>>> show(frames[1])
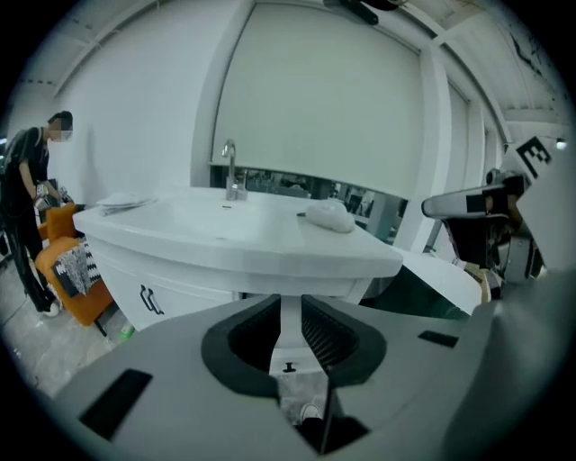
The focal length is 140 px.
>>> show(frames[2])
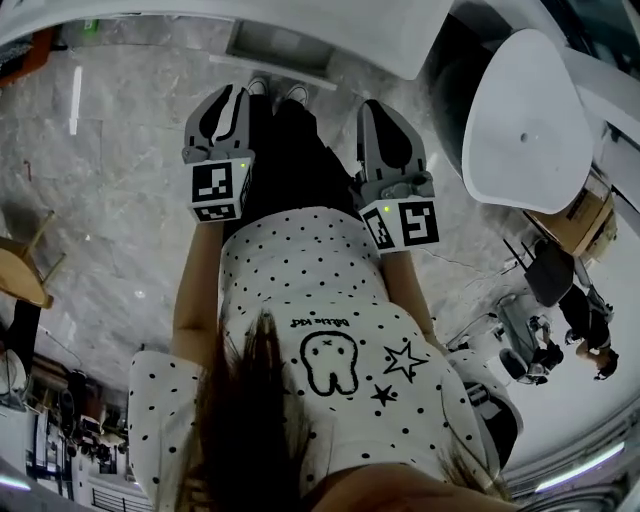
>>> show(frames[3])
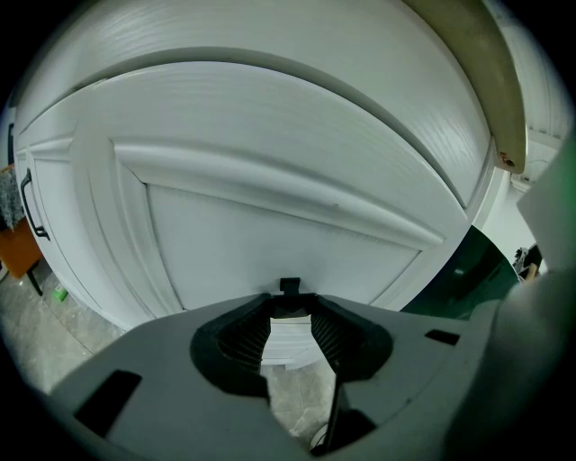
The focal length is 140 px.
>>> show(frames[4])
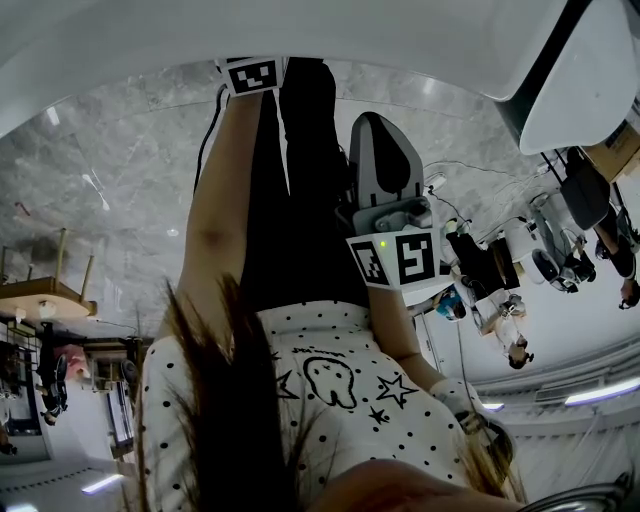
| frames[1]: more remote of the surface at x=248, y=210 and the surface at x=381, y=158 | the surface at x=381, y=158 |
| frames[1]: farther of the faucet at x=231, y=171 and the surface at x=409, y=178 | the surface at x=409, y=178 |
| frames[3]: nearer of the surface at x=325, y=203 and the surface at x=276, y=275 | the surface at x=325, y=203 |
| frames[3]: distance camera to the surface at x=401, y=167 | 0.060 metres |
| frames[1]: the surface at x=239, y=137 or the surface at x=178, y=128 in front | the surface at x=178, y=128 |
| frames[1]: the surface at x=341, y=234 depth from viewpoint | 0.410 metres |
